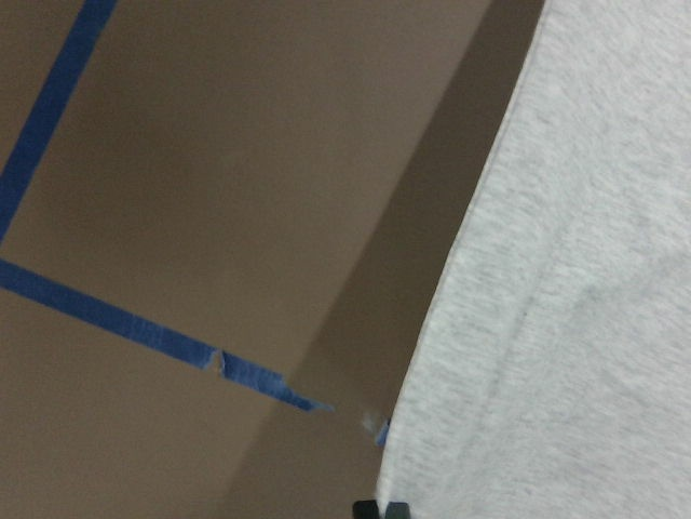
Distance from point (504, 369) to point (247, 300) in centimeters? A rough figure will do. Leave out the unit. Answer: 10
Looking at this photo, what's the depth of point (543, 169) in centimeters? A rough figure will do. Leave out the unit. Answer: 19
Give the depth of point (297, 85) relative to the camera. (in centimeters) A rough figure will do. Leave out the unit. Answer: 19
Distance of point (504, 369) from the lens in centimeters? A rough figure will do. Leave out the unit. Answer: 19
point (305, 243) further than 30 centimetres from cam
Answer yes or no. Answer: No
